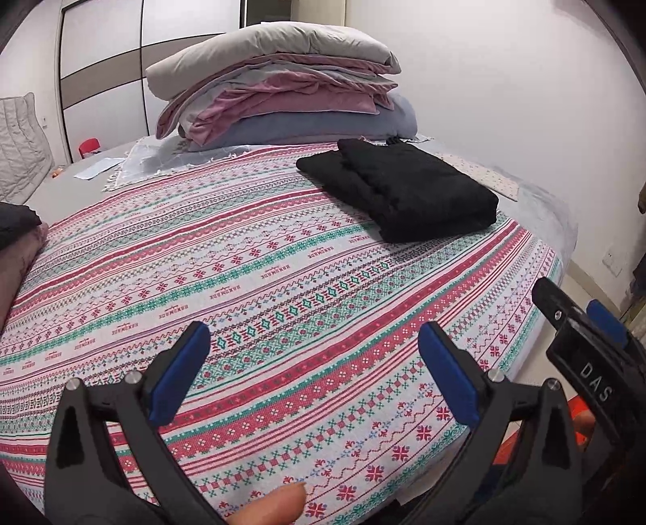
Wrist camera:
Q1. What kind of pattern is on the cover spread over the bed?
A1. It has rows of stripes with small geometric and floral-looking motifs.

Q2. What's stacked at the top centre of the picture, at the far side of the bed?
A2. A pile of folded bedding

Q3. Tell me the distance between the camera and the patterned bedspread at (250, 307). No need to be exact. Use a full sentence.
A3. Seen from the camera, the patterned bedspread at (250, 307) lies at a depth of 26 centimeters.

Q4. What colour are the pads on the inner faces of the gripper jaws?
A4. The pads are dark blue.

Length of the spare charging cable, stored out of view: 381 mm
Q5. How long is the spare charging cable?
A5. 381 mm

